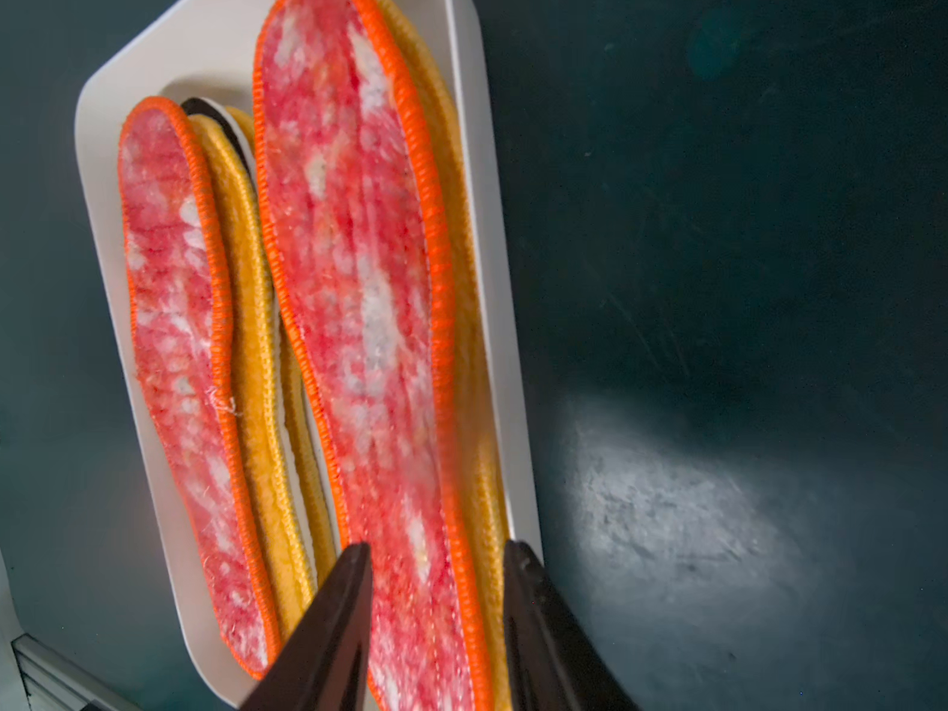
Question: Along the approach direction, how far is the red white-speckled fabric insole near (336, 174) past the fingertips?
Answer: Around 0.064 m.

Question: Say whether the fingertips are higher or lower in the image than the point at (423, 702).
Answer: Higher.

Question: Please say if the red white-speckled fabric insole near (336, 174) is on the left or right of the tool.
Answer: Left.

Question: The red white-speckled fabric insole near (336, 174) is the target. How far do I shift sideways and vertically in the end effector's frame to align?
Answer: 0.030 m left / 0.077 m up.

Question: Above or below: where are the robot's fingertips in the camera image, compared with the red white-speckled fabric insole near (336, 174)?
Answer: Below.

